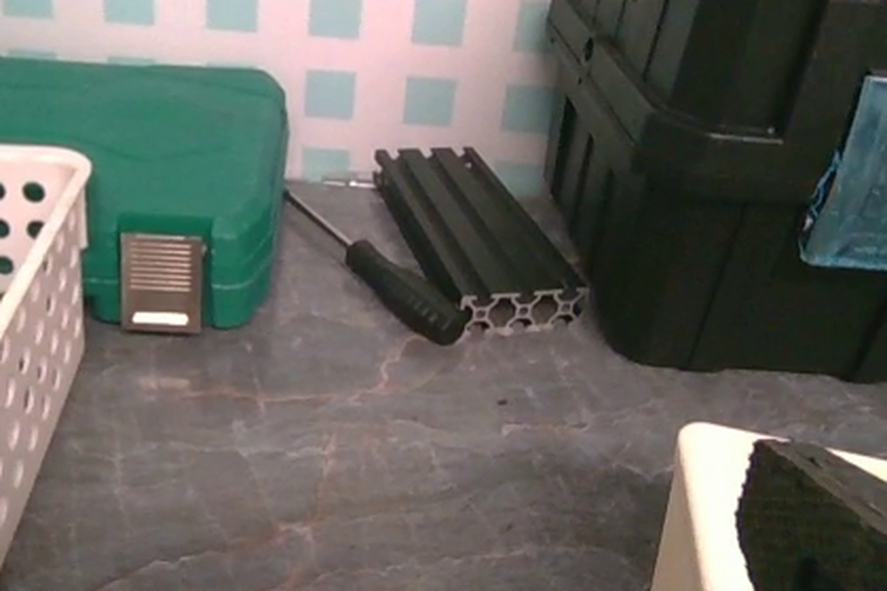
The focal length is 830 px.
How far ahead of your fingertips is the white basket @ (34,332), counting only the way the gripper faces? -> 15.1 cm.
Which direction, left or right, aligns the end effector with the green case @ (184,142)? -> Left.
How far does the white basket sit to either side of the jaws? -> Left 10.3 cm.
Along the approach axis only, how far from the fingertips to the green case? -> 30.8 cm.
